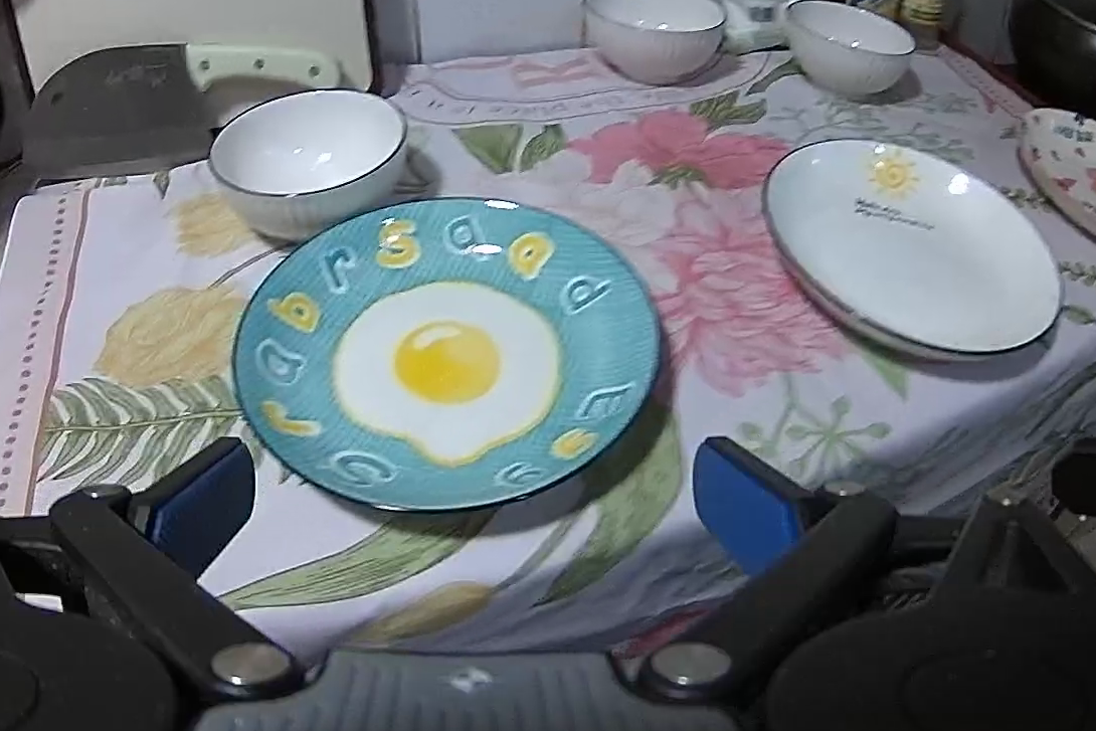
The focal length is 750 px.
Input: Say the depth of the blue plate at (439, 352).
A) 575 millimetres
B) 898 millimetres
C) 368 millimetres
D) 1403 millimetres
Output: C)
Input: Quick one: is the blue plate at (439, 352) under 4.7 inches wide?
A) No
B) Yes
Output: A)
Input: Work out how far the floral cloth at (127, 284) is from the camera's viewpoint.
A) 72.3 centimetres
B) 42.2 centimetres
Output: B)
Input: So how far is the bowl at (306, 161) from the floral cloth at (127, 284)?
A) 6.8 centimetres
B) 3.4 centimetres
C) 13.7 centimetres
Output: C)
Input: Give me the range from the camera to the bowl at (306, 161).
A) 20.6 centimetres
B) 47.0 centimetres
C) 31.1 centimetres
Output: B)
